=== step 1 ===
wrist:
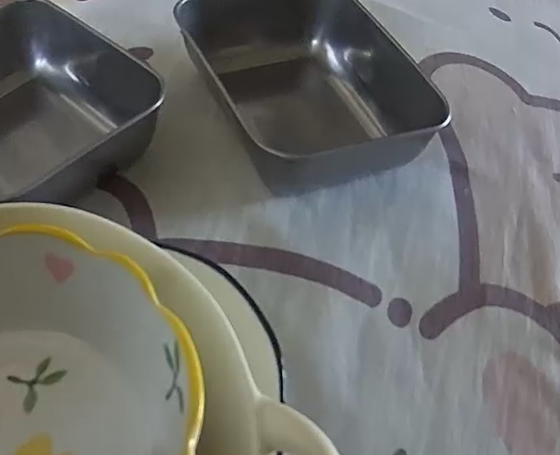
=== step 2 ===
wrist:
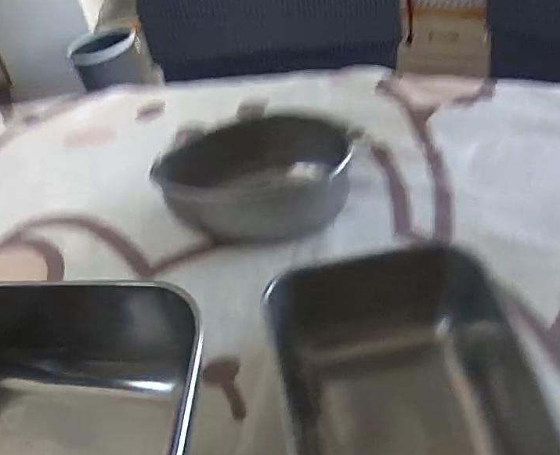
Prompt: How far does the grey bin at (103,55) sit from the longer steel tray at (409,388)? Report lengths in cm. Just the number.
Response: 185

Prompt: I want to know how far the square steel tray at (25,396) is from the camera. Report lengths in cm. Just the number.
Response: 19

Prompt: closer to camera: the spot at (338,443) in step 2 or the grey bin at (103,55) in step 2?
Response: spot at (338,443) in step 2

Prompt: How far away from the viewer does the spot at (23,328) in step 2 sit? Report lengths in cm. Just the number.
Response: 18

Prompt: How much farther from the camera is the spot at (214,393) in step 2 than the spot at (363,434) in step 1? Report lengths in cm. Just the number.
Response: 4

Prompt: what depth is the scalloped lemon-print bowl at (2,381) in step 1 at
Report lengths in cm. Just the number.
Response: 17

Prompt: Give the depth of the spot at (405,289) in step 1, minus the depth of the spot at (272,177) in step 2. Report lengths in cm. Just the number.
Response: -10

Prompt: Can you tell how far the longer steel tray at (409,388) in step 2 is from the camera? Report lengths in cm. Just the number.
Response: 27

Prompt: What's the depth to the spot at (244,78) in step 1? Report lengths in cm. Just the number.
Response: 34

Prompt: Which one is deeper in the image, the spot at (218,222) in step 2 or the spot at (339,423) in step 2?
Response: spot at (218,222) in step 2

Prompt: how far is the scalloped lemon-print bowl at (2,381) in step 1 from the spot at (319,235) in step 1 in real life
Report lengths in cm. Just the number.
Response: 17

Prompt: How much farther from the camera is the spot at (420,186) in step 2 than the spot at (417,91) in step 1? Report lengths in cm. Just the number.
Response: 8

